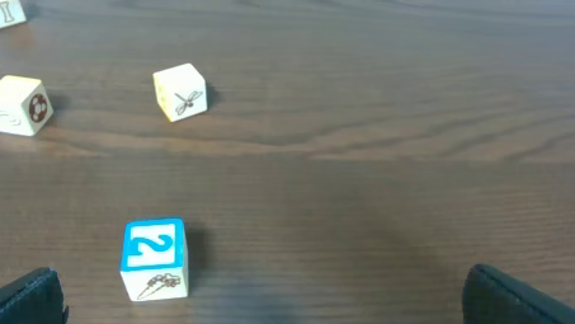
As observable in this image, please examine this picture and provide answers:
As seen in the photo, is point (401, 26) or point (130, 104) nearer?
point (130, 104)

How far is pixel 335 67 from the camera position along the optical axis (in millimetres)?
385

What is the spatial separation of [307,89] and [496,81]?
0.178 meters

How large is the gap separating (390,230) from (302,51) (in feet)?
0.696

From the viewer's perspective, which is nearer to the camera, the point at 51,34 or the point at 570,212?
the point at 570,212

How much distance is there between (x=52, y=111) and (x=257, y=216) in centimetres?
18.9

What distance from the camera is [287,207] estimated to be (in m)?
0.264

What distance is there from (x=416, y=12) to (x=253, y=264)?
38.1cm

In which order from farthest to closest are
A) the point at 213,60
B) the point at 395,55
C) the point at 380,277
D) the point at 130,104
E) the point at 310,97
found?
the point at 395,55 > the point at 213,60 > the point at 310,97 > the point at 130,104 > the point at 380,277

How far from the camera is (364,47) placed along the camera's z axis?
41.6cm

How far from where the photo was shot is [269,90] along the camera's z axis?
1.150 feet

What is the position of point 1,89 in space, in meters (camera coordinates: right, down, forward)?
(-0.205, -0.052, 0.277)

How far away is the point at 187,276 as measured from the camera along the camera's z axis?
0.212 m

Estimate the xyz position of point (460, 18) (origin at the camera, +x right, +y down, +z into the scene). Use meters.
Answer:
(0.196, -0.165, 0.480)

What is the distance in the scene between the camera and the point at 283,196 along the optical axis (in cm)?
27.1

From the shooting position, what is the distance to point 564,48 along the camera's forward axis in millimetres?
445

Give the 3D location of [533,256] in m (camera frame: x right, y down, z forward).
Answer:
(0.145, 0.055, 0.256)

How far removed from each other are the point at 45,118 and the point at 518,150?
0.359 meters

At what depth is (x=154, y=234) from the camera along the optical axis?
20.6cm

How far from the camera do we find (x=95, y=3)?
0.443 metres

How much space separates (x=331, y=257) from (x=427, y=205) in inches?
3.08

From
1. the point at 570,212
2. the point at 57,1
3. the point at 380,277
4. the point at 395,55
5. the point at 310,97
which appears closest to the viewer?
the point at 380,277

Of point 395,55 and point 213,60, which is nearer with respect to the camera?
point 213,60
